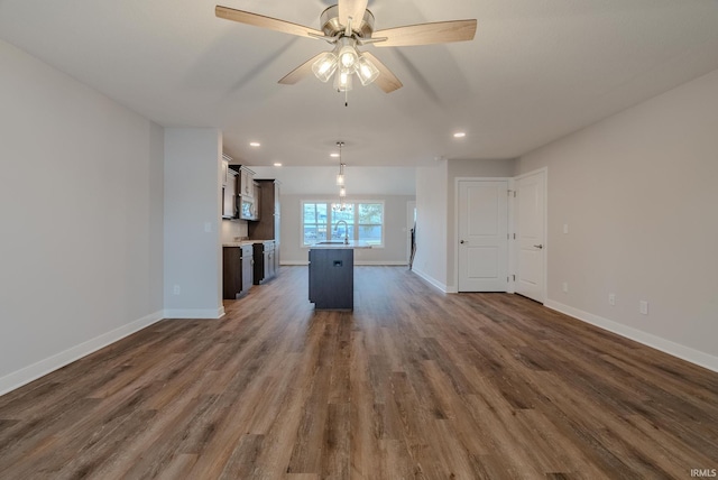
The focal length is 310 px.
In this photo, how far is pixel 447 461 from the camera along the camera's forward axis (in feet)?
4.98

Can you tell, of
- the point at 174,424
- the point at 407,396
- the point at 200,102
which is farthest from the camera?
the point at 200,102

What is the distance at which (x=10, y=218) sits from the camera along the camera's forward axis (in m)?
2.20

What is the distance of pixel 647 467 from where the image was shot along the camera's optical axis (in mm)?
1479

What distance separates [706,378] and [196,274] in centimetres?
499

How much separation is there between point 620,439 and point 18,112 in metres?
4.40

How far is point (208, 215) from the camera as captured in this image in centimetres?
396

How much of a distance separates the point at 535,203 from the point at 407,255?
216 inches

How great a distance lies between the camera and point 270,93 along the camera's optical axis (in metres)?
2.94

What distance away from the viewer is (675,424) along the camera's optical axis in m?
1.80

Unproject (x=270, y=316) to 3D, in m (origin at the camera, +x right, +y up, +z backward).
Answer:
(-1.16, -1.01, -4.11)

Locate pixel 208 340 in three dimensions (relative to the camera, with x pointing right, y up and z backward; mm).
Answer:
(-1541, -1026, -3188)

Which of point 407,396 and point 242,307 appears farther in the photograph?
point 242,307

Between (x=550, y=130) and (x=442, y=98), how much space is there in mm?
1924

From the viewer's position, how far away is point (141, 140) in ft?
11.7

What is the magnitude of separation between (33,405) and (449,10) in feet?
11.7

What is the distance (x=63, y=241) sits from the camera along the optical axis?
2.60 m

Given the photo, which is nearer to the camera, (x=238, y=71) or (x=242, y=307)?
(x=238, y=71)

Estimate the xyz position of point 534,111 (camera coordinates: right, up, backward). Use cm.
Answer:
(190, 139, -338)

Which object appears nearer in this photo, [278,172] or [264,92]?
[264,92]

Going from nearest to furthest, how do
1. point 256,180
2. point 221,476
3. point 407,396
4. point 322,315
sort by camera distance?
point 221,476, point 407,396, point 322,315, point 256,180

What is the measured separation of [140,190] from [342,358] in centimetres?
294

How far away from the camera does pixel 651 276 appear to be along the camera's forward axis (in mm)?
3066
